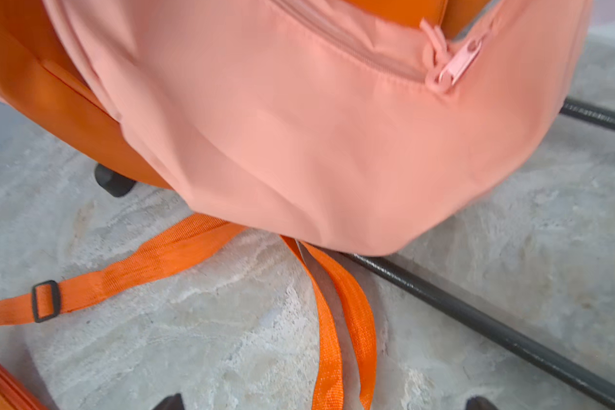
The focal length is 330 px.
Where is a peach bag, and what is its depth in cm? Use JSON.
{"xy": [323, 125], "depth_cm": 18.4}
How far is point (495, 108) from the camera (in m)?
0.18
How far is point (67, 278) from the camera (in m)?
0.31
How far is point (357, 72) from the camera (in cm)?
19.5
